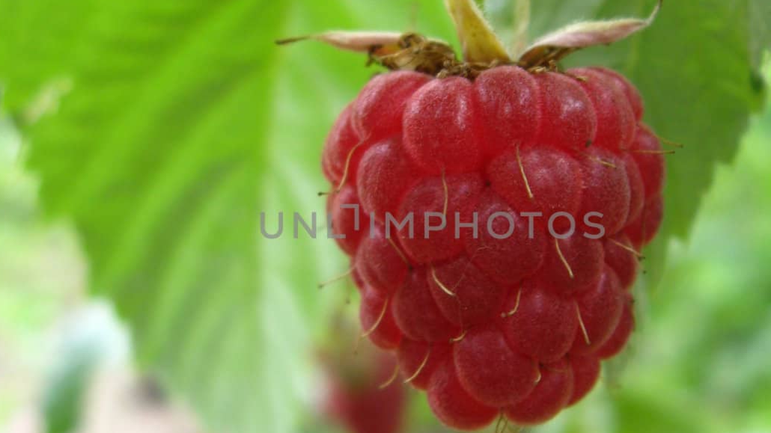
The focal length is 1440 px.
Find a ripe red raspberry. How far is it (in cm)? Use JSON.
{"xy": [495, 230], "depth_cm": 9.1}
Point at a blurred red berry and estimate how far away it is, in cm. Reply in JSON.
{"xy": [367, 395], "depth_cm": 22.2}
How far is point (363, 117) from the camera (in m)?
0.094
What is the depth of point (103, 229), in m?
0.134
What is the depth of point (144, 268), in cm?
13.7
